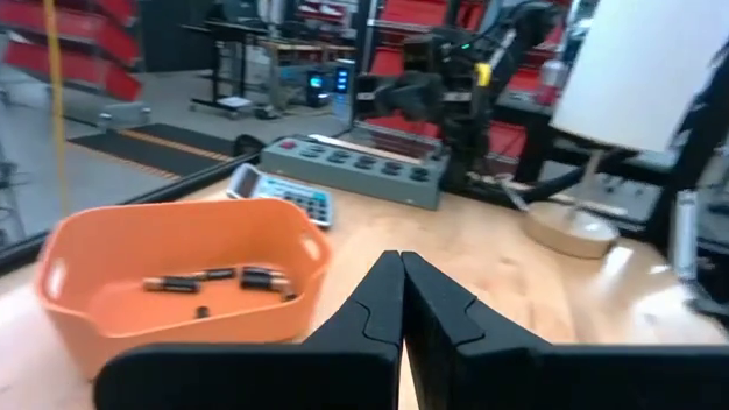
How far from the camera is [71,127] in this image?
3640mm

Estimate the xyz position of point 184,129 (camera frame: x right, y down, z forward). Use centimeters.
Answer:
(-194.2, -81.1, 409.1)

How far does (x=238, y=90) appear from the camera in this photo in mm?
5261

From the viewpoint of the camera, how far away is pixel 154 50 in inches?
181.65

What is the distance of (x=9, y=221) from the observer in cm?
205.7

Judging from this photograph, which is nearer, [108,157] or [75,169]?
[75,169]

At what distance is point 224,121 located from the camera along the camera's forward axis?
461.4cm

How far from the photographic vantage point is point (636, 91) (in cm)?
50.1

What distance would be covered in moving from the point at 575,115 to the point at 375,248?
350mm

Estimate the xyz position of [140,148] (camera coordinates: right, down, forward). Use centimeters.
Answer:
(-200.1, -50.4, 338.1)

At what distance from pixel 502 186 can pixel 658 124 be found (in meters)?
0.290

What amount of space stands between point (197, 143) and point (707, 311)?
3910mm

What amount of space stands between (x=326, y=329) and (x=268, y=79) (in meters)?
5.635

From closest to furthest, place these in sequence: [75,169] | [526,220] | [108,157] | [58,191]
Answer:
[526,220], [58,191], [75,169], [108,157]

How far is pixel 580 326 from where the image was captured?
0.418 m

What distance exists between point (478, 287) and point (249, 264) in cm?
27.3

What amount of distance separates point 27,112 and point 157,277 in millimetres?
4784

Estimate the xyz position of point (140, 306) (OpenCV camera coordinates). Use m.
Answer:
(-0.208, 0.095, 0.350)

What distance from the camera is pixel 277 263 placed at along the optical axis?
43.0 cm

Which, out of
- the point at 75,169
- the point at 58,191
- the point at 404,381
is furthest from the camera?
the point at 75,169

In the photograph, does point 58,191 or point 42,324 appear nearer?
point 42,324

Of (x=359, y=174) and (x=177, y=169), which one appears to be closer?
(x=359, y=174)

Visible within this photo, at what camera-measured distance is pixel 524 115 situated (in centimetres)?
108.5
